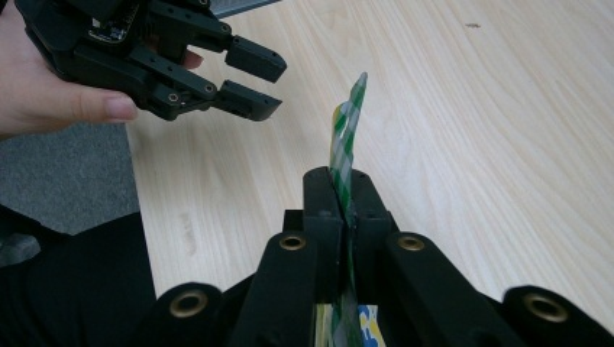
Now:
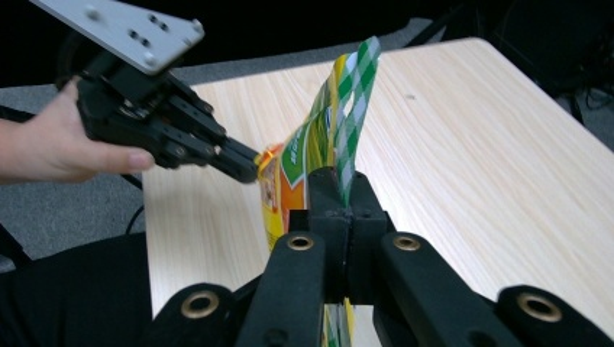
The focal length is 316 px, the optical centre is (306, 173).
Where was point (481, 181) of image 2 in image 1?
[568, 150]
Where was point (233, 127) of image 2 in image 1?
hidden
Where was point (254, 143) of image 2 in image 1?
hidden
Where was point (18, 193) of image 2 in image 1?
[41, 140]
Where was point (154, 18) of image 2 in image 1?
out of view
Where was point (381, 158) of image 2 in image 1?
[430, 122]
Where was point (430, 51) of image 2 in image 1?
out of view
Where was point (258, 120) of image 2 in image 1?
hidden
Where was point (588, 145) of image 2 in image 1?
out of view
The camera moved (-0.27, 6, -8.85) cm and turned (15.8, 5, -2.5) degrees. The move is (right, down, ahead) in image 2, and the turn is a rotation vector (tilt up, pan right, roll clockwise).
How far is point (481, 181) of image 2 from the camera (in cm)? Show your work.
Match in image 1: (568, 150)
Lens distortion: small
With the camera's turn undone = (568, 150) rotated by (-15.8, -5, 2.5) degrees = (528, 247)
Disparity in y = 247 - 181 = 66 px
Pixels from centre = 247 - 173 = 74 px
Depth = (focal length × move down - pixels from centre × move ahead) / disparity = (316 × 6 - 74 × (-8.85)) / 66 = (1896 - (-654.9)) / 66 = 2550.9 / 66 = 38.6 cm
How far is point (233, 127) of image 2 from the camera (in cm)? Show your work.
Match in image 1: hidden, so can't triangulate
Depth by eye ≈ 41.5 cm
